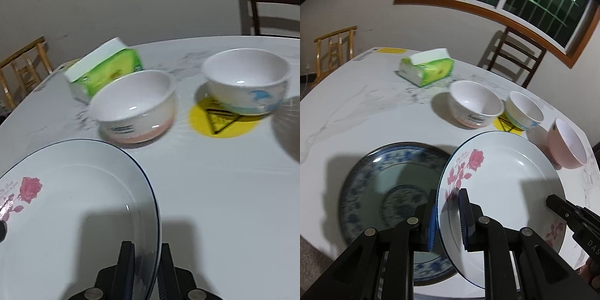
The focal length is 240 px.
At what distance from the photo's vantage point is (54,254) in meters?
0.14

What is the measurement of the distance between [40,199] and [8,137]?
41.5 cm

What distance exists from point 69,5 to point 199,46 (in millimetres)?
997

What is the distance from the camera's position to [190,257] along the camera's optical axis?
187 mm

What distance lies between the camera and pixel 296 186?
0.20 metres

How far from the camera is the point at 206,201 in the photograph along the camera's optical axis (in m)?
0.22

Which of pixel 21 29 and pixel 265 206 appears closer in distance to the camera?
pixel 265 206

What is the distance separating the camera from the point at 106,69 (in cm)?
41.9

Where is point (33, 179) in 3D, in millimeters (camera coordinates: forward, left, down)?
(181, 98, 23)

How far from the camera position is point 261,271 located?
0.519ft

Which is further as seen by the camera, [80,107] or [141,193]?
[80,107]

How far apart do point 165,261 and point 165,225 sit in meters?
0.13

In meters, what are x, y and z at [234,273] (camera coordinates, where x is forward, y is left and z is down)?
(0.165, -0.070, 0.098)

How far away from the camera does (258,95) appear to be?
237 mm

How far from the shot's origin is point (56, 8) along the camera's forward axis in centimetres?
112.0

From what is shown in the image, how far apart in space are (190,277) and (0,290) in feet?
0.48

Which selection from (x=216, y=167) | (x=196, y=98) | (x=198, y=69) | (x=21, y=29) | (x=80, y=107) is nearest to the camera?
(x=216, y=167)

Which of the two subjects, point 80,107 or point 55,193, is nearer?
point 55,193

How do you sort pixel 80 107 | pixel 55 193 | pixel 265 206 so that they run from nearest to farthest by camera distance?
1. pixel 55 193
2. pixel 265 206
3. pixel 80 107

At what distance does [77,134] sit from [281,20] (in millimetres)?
1030

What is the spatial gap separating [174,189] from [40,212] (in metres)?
0.14

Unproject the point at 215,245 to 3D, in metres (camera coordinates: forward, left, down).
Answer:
(0.188, -0.058, 0.081)

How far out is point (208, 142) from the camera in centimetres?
28.0
